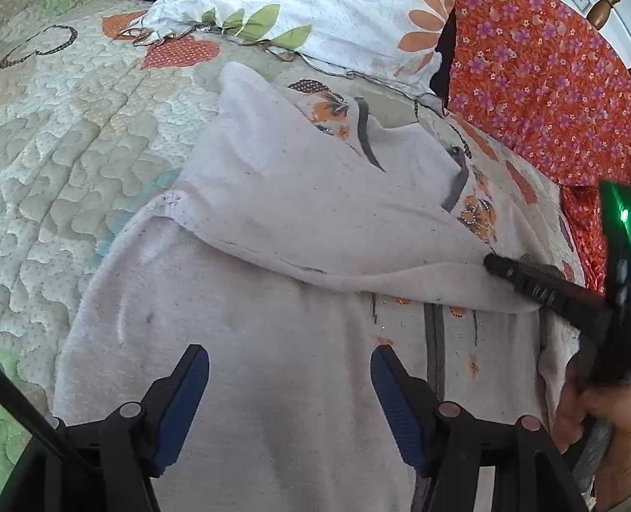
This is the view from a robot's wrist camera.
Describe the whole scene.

A pale garment with dark stripes and orange floral decoration is spread out, partly folded, on a patterned quilt. Two dark gripper jaws show at the bottom, and a hand on the right holds another black gripper device against the cloth. A white leaf-print fabric and a red floral fabric lie near the top.

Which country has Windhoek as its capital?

Namibia.

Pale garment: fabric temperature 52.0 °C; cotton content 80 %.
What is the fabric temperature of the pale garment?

52.0 °C

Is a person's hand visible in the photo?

Yes, at the right edge.

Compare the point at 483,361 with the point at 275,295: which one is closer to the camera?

point at 275,295

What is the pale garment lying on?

A patterned quilt.

